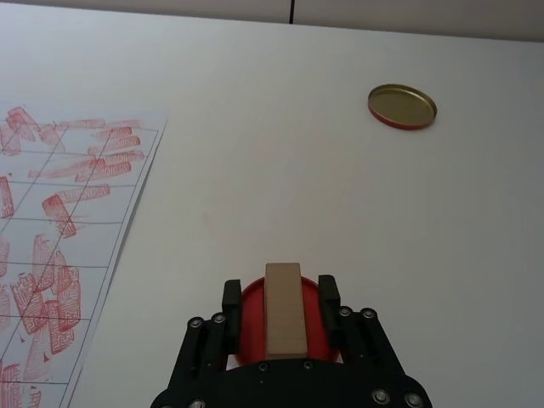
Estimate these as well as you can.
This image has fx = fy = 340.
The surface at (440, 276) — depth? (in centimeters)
24.1 cm
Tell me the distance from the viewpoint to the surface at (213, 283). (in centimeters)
23.0 cm
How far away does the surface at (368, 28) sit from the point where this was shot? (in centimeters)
43.9 cm
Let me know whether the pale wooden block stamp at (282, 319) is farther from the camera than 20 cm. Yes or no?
no
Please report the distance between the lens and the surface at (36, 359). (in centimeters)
19.4 cm
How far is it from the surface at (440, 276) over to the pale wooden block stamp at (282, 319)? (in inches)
6.1 in
